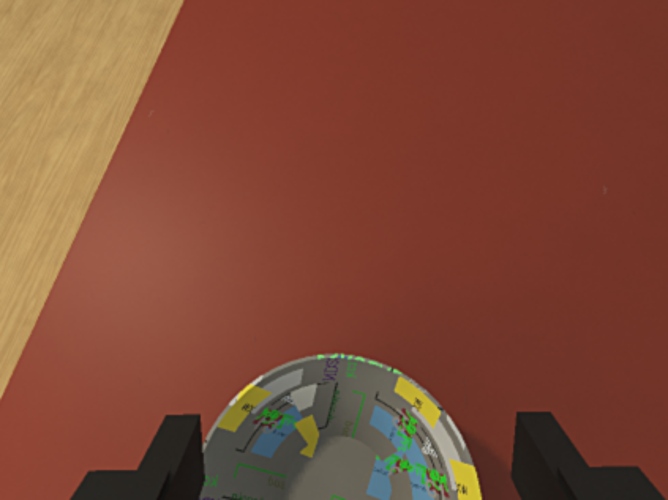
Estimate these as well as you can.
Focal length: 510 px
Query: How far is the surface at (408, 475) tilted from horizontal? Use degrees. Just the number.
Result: 52
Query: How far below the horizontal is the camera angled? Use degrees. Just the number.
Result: 69
